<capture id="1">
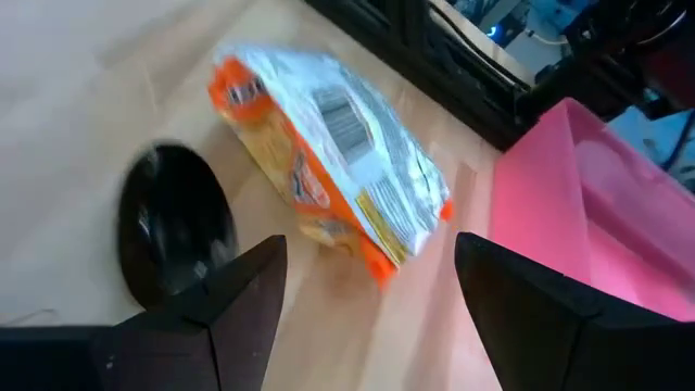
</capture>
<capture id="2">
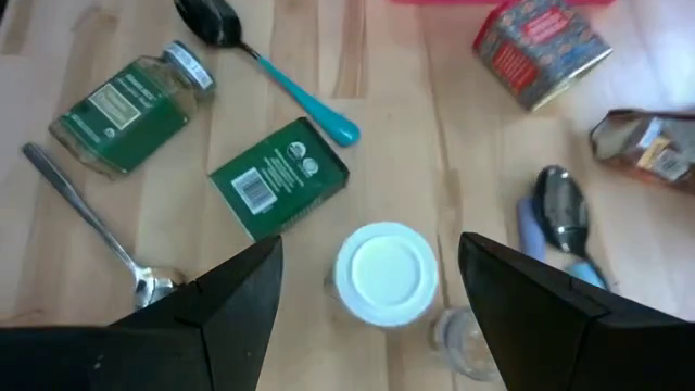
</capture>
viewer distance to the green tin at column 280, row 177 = 24.3 cm
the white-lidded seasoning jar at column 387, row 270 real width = 4.6 cm
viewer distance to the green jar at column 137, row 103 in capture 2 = 24.0 cm
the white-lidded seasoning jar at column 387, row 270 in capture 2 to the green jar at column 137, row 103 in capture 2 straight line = 20.5 cm
